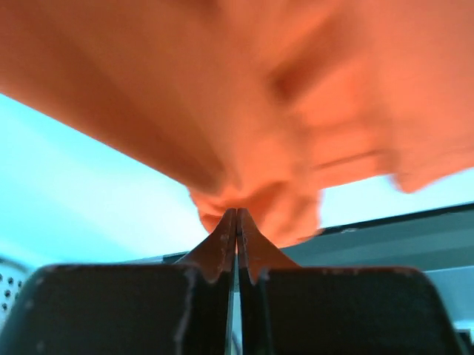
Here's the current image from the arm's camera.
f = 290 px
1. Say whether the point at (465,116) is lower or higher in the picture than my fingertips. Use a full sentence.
In the picture, the point at (465,116) appears higher than the fingertips.
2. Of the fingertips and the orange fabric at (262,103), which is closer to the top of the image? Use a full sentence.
The orange fabric at (262,103) is nearer the top of the image than the fingertips.
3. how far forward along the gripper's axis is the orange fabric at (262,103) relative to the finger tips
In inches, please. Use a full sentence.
Moving straight along its axis, the tool tip reaches the level of the orange fabric at (262,103) after 1.2 inches.
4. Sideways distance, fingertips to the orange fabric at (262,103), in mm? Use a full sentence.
The side-to-side move that centers the gripper on the orange fabric at (262,103) is 13 millimeters to the right.
